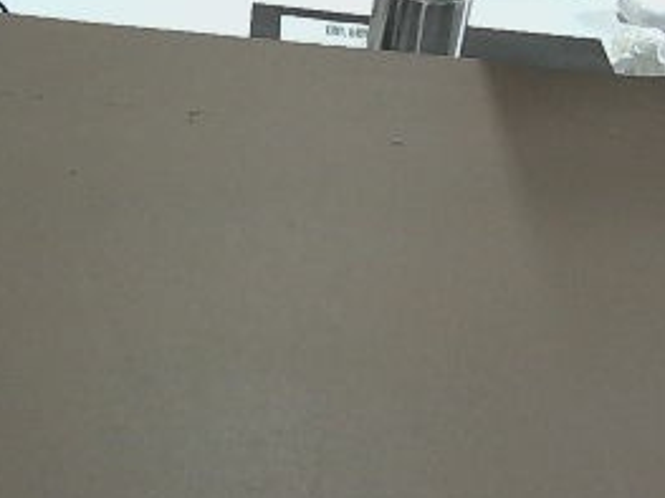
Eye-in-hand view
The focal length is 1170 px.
What distance is there between pixel 623,473 and pixel 16,350? (in inches)
=> 8.6 in
Determine whether pixel 49,332 is located at a distance greater than 8 in from the camera.
=> yes
Please estimate how far pixel 456,319 lies from pixel 41,436. (in inches)
=> 6.5 in
Who's closer to the camera, pixel 456,319 or pixel 236,463?
=> pixel 236,463
